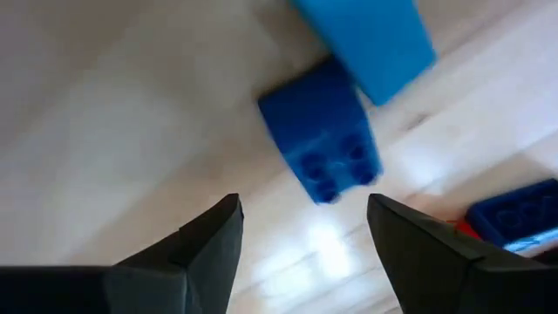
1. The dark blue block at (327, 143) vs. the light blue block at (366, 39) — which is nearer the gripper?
The dark blue block is the closer one.
